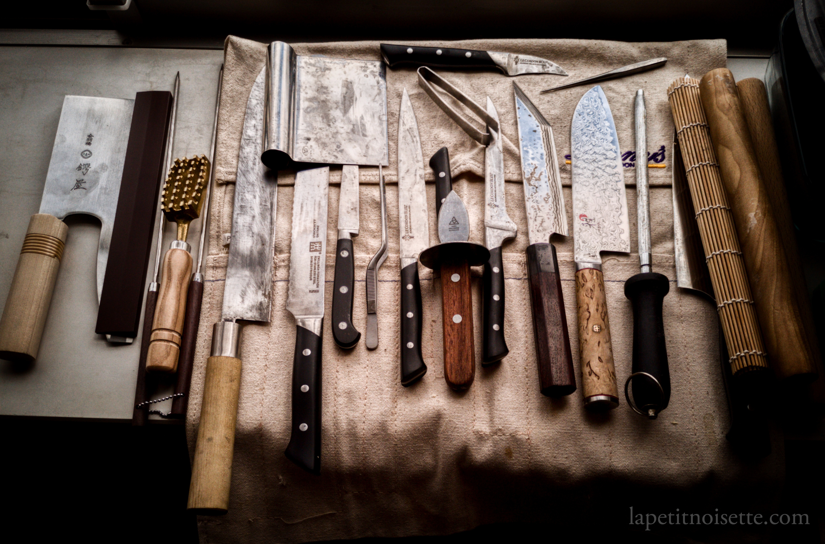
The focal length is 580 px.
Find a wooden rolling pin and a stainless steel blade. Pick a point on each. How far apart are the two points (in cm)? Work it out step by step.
Wooden rolling pin: at (757, 229), depth ≈ 54.7 cm
Stainless steel blade: at (251, 224), depth ≈ 60.6 cm
Difference in the image plane ≈ 49.6 cm
Depth difference = 60.6 - 54.7 = 5.9 cm
Distance = √(difference in the image plane² + depth difference²) = √(49.6² + 5.9²) = 49.9 cm
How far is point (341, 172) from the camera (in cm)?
65.5
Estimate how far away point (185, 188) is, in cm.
62.6
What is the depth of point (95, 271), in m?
0.617
